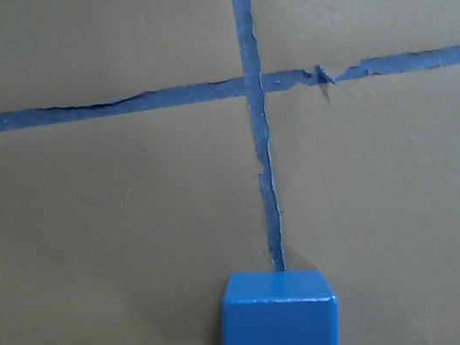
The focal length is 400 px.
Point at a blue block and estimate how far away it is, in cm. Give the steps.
Location: (280, 315)
Opposite edges: (222, 315), (337, 312)
Apparent size = √((337 - 222)² + (315 - 312)²) = 115 px
True size ≈ 4.9 cm
Distance from the camera = focal length × true size / apparent size = 400 × 4.9 / 115 = 17.0 cm
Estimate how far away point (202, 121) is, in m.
0.22
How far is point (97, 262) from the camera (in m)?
0.22
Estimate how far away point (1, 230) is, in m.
0.22
